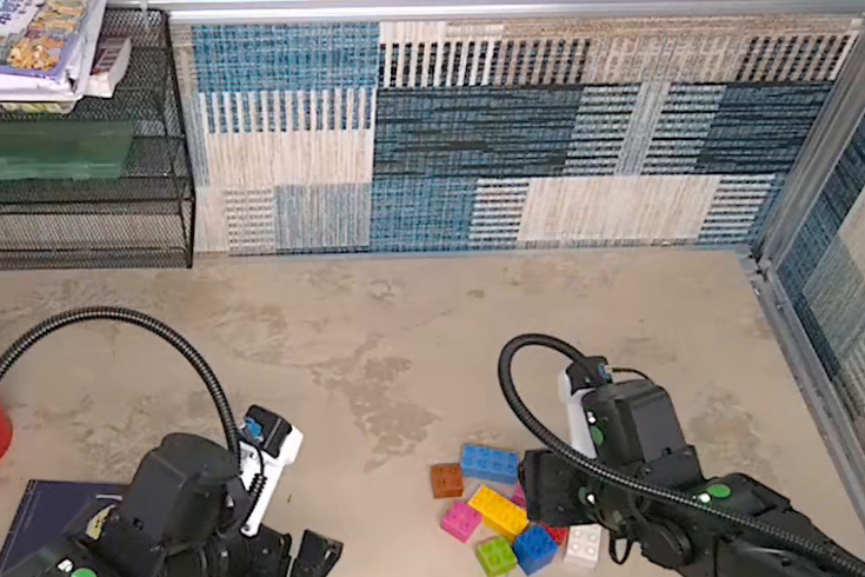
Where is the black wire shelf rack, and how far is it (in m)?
(107, 176), 0.962 m
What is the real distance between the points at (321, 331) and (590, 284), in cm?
37.2
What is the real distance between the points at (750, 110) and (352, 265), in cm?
53.7
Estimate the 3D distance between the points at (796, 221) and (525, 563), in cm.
64.7
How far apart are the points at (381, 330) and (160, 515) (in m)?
0.635
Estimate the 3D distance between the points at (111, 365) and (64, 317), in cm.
51.3
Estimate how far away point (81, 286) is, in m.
1.211
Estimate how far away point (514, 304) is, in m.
1.200
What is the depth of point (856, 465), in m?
1.076
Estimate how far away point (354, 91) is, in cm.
108.0
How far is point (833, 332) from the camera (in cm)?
114.4
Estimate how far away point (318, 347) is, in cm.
115.0
